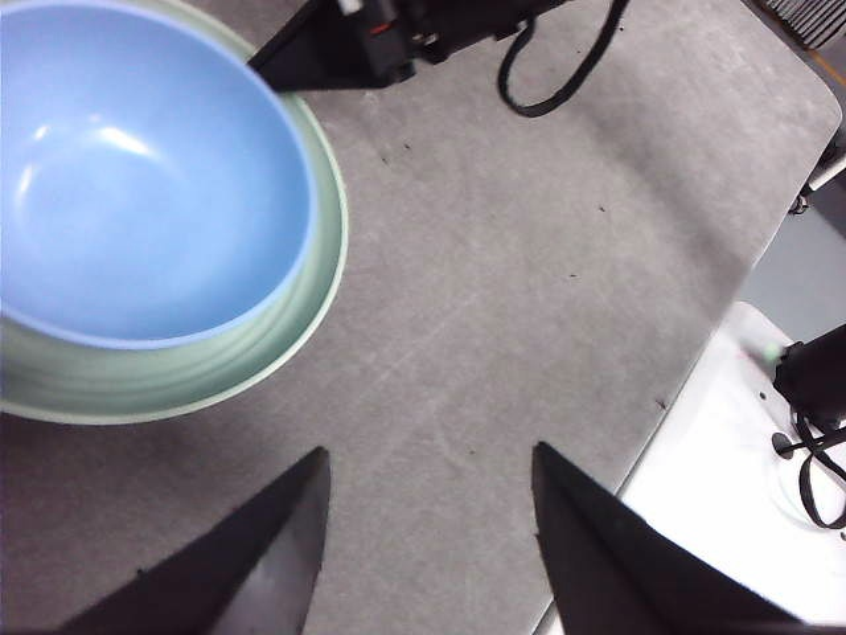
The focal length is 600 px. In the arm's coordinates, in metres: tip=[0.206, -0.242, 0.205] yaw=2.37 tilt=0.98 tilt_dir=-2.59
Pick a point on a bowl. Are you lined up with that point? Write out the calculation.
Bowl: pixel (134, 185)
Spot straight below the gripper: (293, 598)
Offset right in the image ≈ -0.102 m
Offset up in the image ≈ 0.161 m
Image right, in the arm's axes = (cos(yaw), sin(yaw)) = (cos(2.37), sin(2.37)) = (-0.717, 0.697)
Image up, in the arm's axes = (-sin(yaw), cos(yaw)) = (-0.697, -0.717)
Move = offset right × image right + offset up × image up = -0.102 × (-0.717, 0.697) + 0.161 × (-0.697, -0.717) = (-0.039, -0.187) m
Goal = tip + move = (0.206, -0.242) + (-0.039, -0.187) = (0.167, -0.429) m
Length of the move = √((-0.039)² + (-0.187)²) = 0.191 m
Lined up (within 0.02 m)? 0.191 ≥ 0.02, so no
